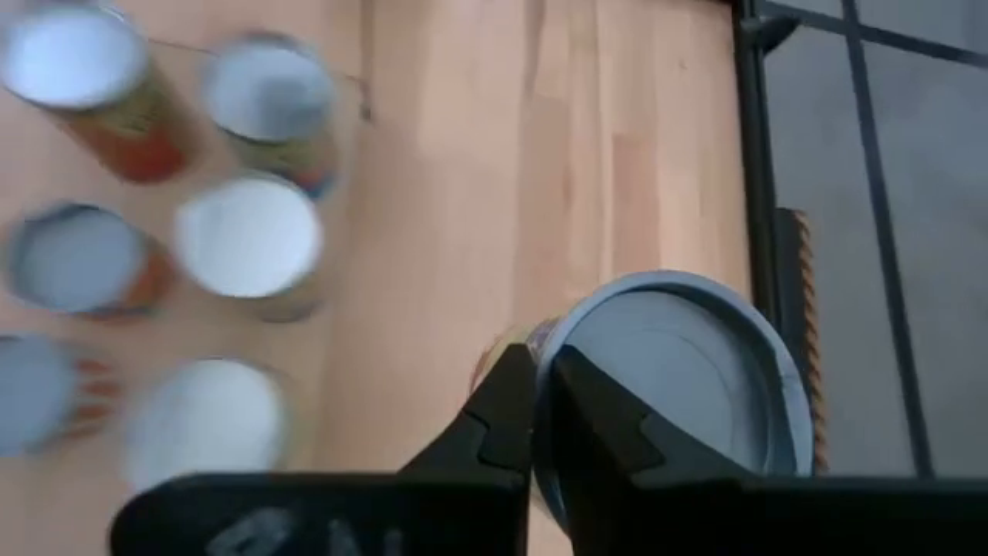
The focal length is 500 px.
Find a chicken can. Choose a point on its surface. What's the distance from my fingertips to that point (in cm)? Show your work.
Where the fingertips would meet: at (543, 362), depth ~ 10.9 cm
Chicken can: at (77, 68), depth ~ 25.0 cm
Forward = object depth - fingertip depth = 25.0 - 10.9 = 14.1 cm
Right of the fingertips ~ -22.2 cm
Down from the fingertips ~ -12.4 cm
Straight-line distance = sqrt(forward**2 + right**2 + down**2) = sqrt(14.1**2 + (-22.2)**2 + (-12.4)**2) = 29.1 cm
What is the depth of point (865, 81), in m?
1.884
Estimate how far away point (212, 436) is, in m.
0.234
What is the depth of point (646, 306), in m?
0.108
